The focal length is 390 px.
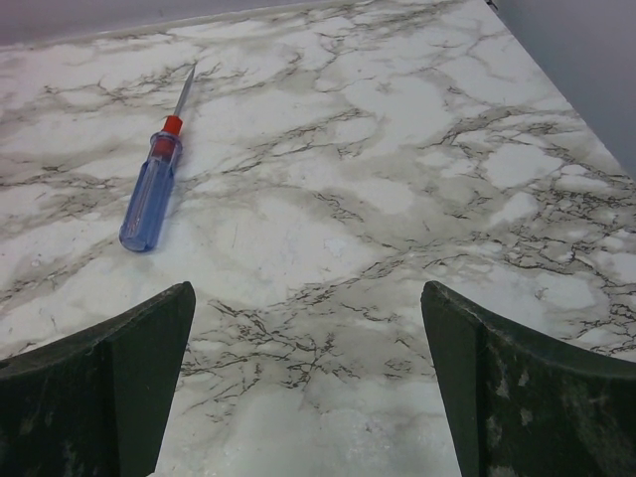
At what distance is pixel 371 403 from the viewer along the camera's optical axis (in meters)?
0.20

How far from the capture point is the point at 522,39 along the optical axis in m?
0.40

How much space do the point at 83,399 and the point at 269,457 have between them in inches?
5.08

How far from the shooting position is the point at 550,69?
1.178ft

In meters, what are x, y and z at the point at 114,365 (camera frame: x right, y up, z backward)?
(-0.050, -0.030, -0.094)

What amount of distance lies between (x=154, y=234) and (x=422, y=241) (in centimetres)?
17.5

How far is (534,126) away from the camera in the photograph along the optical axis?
0.30 m

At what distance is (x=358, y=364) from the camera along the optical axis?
210 mm

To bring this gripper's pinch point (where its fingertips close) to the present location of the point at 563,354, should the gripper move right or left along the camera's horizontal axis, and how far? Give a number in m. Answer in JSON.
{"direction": "right", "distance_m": 0.055}

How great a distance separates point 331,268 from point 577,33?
0.32 meters

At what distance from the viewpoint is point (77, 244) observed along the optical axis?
26.5cm

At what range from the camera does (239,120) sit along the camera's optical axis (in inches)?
12.96

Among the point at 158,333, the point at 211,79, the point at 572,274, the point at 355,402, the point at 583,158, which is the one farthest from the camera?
the point at 211,79

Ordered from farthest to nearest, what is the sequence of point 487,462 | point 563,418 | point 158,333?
point 158,333 > point 487,462 > point 563,418

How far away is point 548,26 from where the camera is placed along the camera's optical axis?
37.5 centimetres

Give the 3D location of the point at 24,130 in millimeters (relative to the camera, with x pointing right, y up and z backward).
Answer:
(-261, 97, -338)

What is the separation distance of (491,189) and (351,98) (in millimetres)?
143

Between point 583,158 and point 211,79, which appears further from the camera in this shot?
point 211,79

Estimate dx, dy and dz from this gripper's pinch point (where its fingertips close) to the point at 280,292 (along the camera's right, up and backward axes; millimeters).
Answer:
(-19, -12, -87)

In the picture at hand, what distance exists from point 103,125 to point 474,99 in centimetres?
31.9

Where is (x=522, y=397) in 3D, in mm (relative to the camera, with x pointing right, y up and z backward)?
(39, -30, -74)

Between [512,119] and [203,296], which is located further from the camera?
[512,119]

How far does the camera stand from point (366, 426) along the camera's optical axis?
7.59 inches

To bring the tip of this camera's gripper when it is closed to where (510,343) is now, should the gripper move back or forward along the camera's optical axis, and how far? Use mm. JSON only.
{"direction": "back", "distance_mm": 64}

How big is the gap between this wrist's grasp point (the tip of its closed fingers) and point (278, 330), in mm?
83

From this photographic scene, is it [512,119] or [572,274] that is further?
[512,119]

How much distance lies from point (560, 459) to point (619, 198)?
0.862ft
